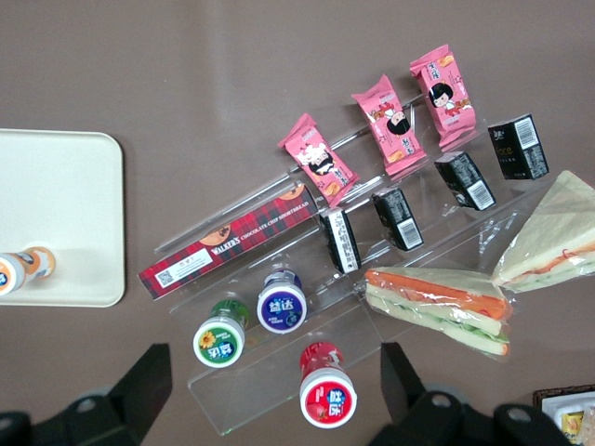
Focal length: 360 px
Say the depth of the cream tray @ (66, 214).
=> ~53.9 cm.
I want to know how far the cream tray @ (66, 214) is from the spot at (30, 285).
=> ~12.8 cm.
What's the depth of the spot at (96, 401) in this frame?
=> ~9.7 cm.
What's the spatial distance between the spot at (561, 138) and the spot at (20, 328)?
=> ~89.9 cm.
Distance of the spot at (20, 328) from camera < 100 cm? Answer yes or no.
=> Yes.
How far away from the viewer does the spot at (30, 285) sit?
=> ~54.9 cm.
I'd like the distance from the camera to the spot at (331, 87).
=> ~53.4 cm.
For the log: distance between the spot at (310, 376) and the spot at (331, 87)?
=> ~40.0 cm.
